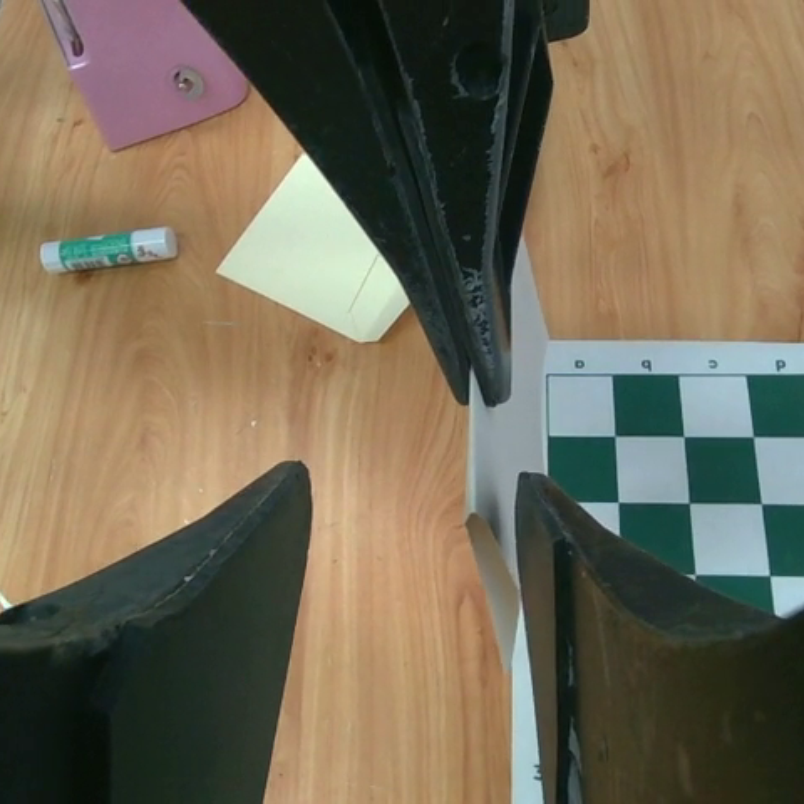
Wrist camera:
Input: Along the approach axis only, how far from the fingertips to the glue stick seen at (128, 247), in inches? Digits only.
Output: 11.0
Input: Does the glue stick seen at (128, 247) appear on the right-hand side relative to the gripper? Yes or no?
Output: no
